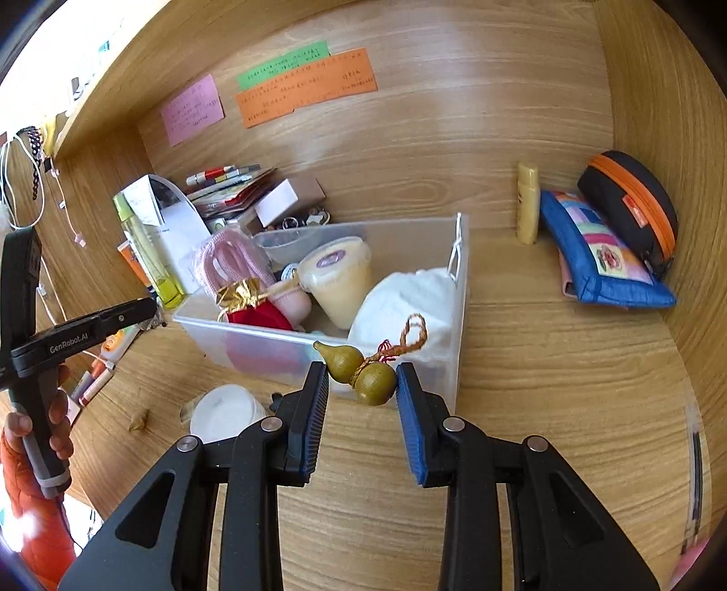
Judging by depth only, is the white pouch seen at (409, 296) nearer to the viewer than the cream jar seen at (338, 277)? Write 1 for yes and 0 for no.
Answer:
1
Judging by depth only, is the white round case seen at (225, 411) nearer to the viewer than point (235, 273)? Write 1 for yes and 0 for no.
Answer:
1
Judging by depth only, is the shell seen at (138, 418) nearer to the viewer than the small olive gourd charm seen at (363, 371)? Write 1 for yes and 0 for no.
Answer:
0
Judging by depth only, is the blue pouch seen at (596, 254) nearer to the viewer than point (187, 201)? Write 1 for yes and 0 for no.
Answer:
1
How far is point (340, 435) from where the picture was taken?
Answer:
185 millimetres
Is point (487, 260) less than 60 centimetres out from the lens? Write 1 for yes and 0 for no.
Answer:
1
